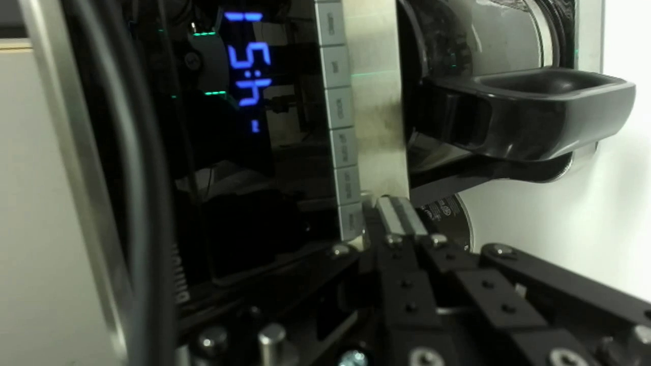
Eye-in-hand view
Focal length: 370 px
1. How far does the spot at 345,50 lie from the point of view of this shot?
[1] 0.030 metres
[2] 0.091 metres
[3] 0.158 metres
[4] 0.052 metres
3
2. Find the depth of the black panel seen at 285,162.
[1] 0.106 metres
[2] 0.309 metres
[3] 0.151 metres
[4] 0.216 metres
3
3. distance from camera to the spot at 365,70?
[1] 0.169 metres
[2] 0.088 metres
1
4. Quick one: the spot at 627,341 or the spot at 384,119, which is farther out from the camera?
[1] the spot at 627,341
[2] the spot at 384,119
2
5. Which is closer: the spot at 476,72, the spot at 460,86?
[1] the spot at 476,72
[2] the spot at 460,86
2
